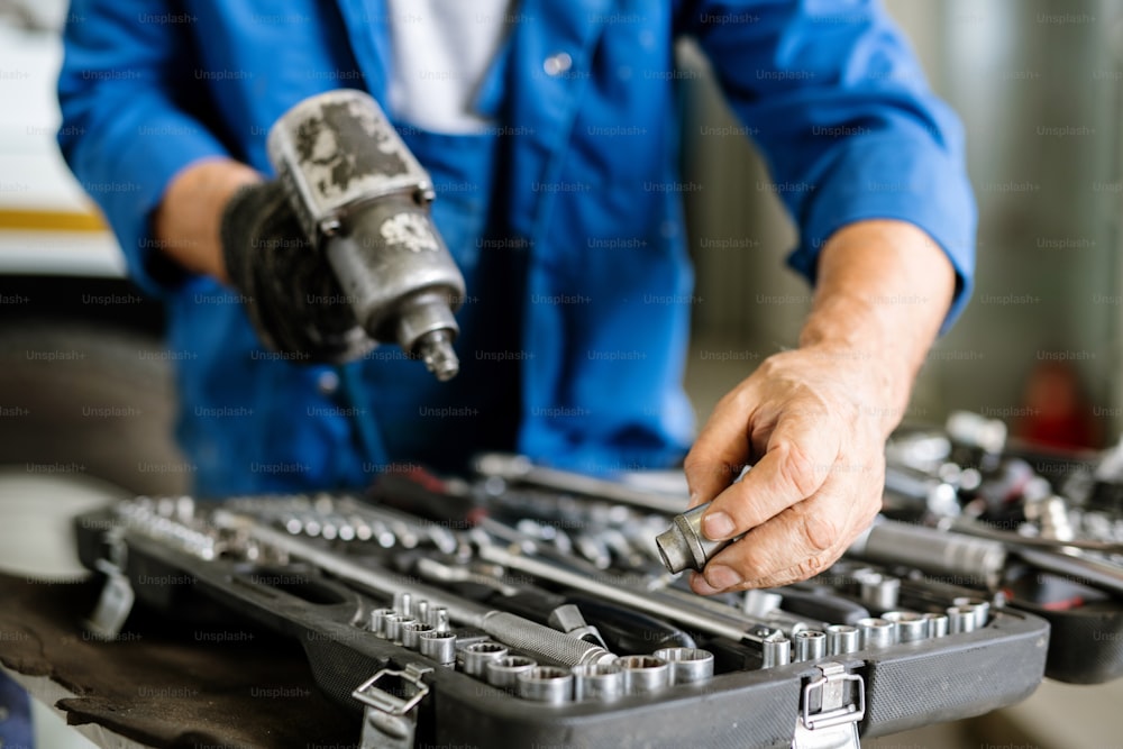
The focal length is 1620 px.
Question: Any idea how wide the pneumatic impact wrench is, in m?
Answer: 0.065 m.

Question: Work out how far the pneumatic impact wrench at x=371, y=222 is from the metal clasp at x=112, y=590. In m, please.
Answer: 0.242 m.

Question: How long is the metal clasp at x=112, y=590, measured along its longest visible side, in m?
Answer: 0.059 m.

Question: What's the depth to the pneumatic impact wrench, in m?
Answer: 0.802 m.

